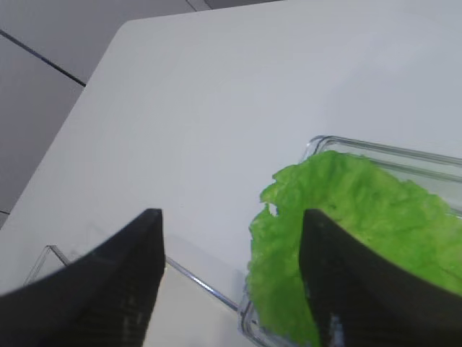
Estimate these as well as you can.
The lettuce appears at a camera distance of 212 mm.
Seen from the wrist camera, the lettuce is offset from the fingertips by 104 mm right.
